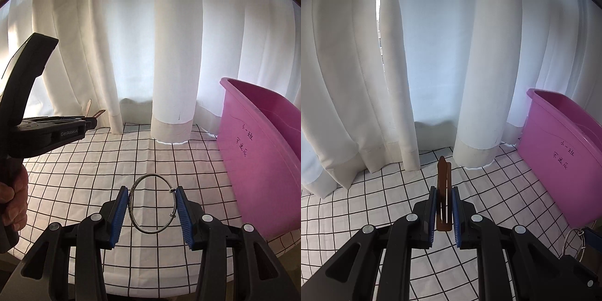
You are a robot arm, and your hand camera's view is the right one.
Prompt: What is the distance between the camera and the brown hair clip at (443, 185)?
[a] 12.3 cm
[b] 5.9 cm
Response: a

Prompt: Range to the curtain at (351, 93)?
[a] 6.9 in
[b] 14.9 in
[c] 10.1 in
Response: a

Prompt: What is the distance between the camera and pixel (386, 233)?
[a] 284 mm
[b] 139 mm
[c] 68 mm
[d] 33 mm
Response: c

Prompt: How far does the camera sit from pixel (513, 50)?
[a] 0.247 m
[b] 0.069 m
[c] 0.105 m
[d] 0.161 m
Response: d

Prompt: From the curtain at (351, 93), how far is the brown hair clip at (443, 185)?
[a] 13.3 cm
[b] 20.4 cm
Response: b

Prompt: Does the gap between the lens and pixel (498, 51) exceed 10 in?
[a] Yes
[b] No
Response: b

